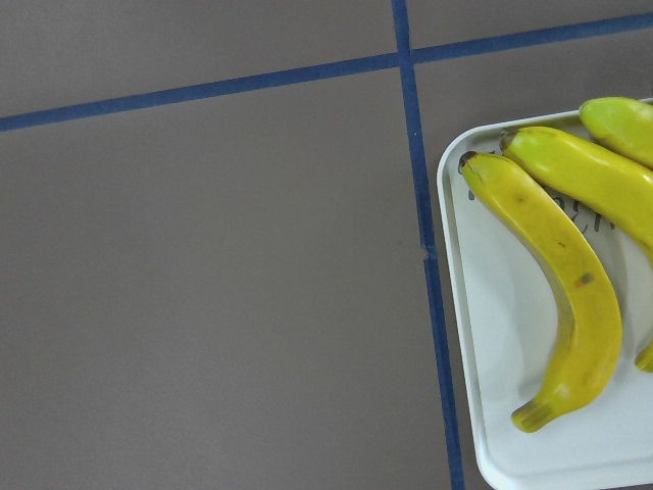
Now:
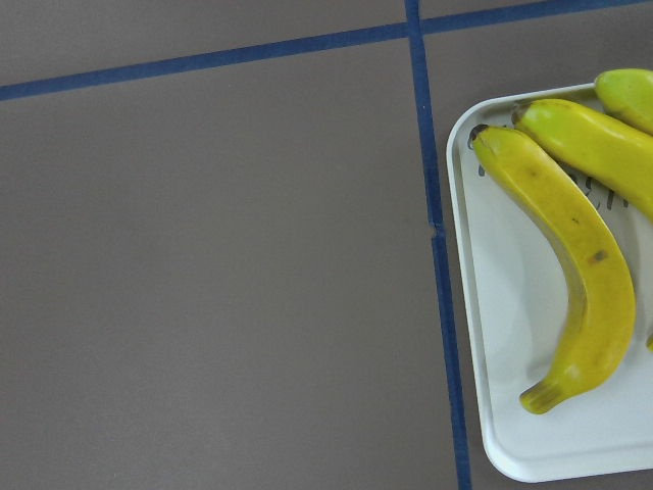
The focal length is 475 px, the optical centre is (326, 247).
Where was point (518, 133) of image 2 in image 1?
[506, 160]
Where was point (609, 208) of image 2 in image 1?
[596, 230]
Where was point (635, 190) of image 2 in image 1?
[619, 214]
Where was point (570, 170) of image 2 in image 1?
[557, 194]
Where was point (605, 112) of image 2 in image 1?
[590, 139]
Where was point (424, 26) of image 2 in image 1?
[415, 55]
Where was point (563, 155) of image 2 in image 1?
[549, 181]
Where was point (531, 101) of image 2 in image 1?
[518, 129]
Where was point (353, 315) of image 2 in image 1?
[348, 336]
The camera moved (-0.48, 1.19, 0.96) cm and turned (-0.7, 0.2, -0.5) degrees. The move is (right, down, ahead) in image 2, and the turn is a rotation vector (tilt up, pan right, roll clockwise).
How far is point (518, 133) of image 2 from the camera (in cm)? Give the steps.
In image 1: (506, 160)
Lens distortion: small
Corrected for the turn = (506, 160) rotated by (0.7, -0.2, 0.5) degrees = (505, 156)
Disparity in y = 156 − 133 = 23 px
Pixels from centre = 156 − 247 = -91 px
Depth = (focal length × move down − pixels from centre × move ahead) / disparity = (475 × 1.19 − (-91) × 0.96) / 23 = (565.25 − (-87.36)) / 23 = 652.61 / 23 = 28.4 cm
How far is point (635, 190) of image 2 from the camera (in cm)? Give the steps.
In image 1: (619, 214)
Lens distortion: small
Corrected for the turn = (619, 214) rotated by (0.7, -0.2, 0.5) degrees = (617, 211)
Disparity in y = 211 − 190 = 21 px
Pixels from centre = 211 − 247 = -36 px
Depth = (focal length × move down − pixels from centre × move ahead) / disparity = (475 × 1.19 − (-36) × 0.96) / 21 = (565.25 − (-34.56)) / 21 = 599.81 / 21 = 28.6 cm
